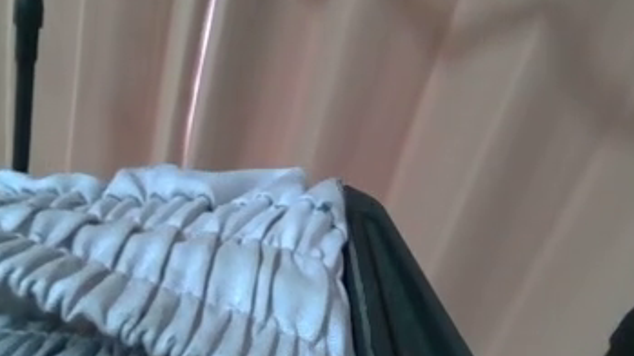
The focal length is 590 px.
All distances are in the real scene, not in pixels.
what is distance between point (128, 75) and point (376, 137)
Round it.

Roughly 35 cm.

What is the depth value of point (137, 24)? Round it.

Around 77 cm.

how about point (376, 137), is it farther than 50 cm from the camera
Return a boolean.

true

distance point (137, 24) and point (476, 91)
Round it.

roughly 43 cm

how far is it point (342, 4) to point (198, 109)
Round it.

That's roughly 23 cm.

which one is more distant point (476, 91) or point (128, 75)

Point (128, 75), by depth.

